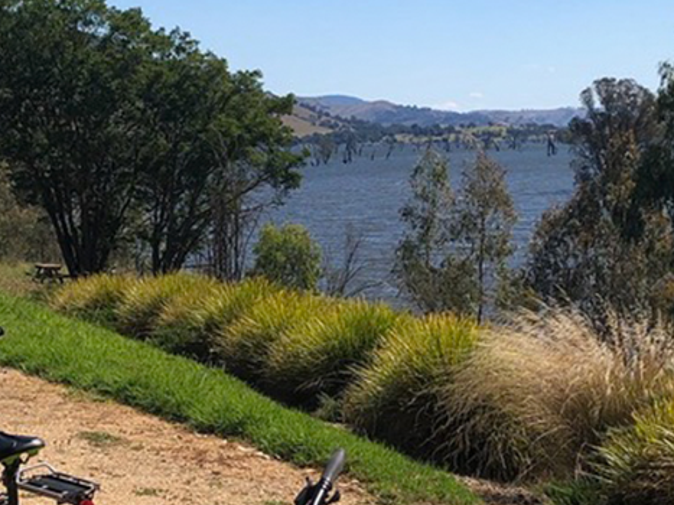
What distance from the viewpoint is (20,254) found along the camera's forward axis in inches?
2214

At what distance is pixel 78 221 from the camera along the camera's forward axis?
45665mm

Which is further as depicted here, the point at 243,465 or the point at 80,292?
the point at 80,292

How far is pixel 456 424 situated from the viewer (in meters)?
11.0

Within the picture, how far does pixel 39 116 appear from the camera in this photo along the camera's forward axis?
136 feet

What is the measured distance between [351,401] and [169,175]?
3178 cm

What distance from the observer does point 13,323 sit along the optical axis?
1406 cm

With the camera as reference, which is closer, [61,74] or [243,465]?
[243,465]

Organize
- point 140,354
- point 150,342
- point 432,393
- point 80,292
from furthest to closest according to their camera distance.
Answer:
point 80,292 > point 150,342 > point 140,354 > point 432,393

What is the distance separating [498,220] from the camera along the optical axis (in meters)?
58.3

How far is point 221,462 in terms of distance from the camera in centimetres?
932

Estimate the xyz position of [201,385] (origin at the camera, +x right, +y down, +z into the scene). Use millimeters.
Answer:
(-1277, 1264, 11823)

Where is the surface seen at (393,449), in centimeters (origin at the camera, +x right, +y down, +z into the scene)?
(50, 173, 1089)

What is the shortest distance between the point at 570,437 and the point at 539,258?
152ft

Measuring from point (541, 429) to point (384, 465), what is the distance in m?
1.62

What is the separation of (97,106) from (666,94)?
17883mm

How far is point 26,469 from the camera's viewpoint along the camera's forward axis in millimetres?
4297

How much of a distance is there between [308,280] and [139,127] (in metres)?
13.1

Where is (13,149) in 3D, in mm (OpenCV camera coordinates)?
(-10471, -3309, 41521)

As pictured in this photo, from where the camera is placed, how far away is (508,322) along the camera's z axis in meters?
12.3

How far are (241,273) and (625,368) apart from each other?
38.7m

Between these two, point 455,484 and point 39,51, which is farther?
point 39,51

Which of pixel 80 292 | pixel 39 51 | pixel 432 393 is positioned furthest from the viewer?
pixel 39 51
